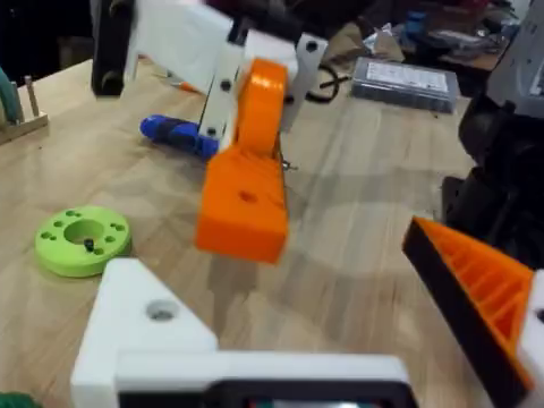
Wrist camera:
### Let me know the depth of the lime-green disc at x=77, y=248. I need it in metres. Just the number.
0.379

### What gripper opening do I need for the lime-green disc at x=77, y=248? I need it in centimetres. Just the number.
8.6

